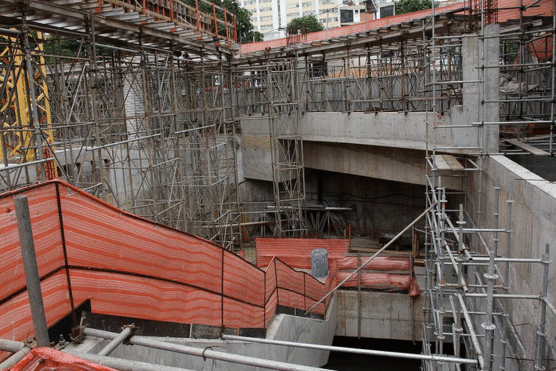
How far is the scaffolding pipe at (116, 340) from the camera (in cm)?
390.6
